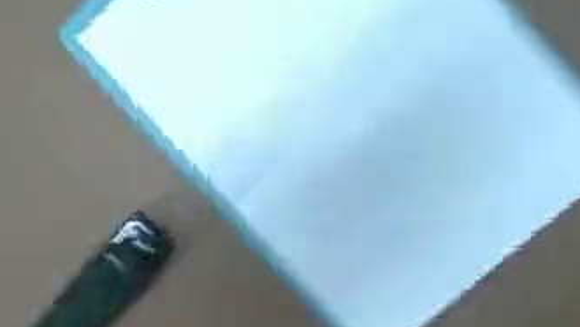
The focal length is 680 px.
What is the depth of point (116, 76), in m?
0.447
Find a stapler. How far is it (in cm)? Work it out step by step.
Pixel: (90, 301)
Edge pixels: (70, 279), (115, 321)
Apparent span = sqrt((115 - 70)^2 + (321 - 279)^2) = 62 px
Actual span ≈ 3.7 cm
Distance = focal length * actual span / apparent span = 680 * 3.7 / 62 = 40.6 cm
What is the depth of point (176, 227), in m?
0.462
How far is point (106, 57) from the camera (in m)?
0.445
